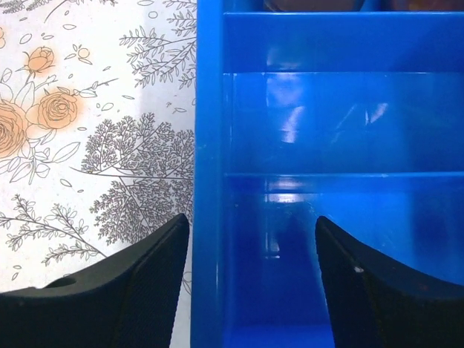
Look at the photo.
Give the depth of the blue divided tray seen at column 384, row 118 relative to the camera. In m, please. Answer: Estimated at 0.210 m.
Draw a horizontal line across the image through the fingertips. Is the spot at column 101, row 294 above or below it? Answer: In the image, the spot at column 101, row 294 is below the fingertips.
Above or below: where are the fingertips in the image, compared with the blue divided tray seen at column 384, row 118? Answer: In the image, the fingertips are below the blue divided tray seen at column 384, row 118.
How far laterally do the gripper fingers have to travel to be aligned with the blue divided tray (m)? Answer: I'd say 0.086 m right.
